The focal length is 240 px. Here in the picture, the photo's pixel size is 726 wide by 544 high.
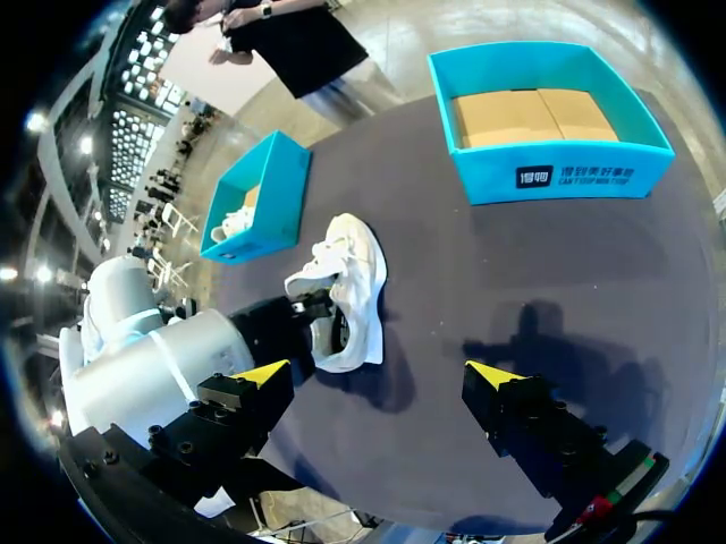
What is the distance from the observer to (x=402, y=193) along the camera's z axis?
0.44 metres

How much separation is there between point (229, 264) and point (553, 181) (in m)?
0.94

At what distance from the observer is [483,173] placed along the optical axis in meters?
0.28

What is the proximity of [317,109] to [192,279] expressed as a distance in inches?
144.17

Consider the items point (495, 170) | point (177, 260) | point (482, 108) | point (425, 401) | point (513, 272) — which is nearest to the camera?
point (495, 170)

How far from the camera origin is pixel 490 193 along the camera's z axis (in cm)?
32.2

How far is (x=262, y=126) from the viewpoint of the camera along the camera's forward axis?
2836 millimetres

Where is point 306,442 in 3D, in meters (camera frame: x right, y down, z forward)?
(-0.171, 0.390, 0.453)

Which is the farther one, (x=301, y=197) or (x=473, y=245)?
(x=301, y=197)

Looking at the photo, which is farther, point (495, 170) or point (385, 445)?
point (385, 445)

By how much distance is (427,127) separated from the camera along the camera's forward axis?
441 mm

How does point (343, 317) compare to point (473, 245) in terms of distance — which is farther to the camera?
point (343, 317)

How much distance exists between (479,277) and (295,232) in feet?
1.44

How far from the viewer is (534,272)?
0.30 metres

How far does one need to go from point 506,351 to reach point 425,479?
277 mm

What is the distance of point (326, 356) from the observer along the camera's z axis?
0.37 m

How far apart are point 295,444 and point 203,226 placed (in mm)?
4067

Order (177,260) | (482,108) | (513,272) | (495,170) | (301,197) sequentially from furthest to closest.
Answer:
(177,260) → (301,197) → (482,108) → (513,272) → (495,170)

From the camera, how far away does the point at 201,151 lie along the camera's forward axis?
4806 mm

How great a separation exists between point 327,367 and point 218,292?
710mm

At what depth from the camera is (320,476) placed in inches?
16.44

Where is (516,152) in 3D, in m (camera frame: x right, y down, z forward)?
(0.166, -0.152, 0.223)

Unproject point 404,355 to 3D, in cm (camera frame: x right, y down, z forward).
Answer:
(4.3, 12.8, 38.4)
